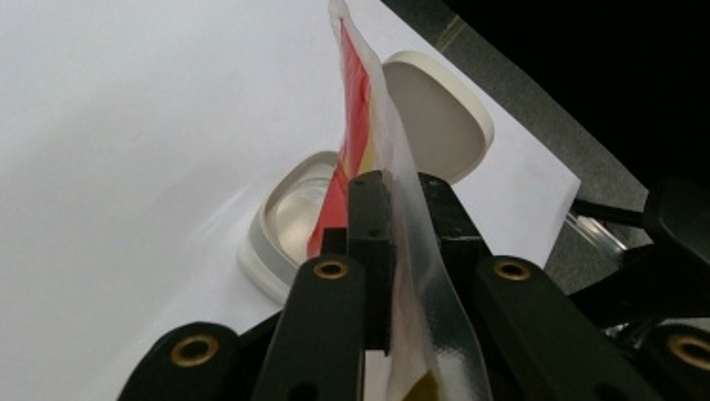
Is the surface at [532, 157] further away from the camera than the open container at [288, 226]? Yes
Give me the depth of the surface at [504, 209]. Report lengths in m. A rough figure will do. Roughly 0.41 m from the viewpoint.
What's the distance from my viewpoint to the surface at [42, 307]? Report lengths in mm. About 253 mm.
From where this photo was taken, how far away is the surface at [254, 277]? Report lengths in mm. Depth: 298 mm.
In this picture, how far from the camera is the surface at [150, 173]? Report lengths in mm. Approximately 303 mm.
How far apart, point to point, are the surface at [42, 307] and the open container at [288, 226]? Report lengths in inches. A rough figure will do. My estimate is 7 in.
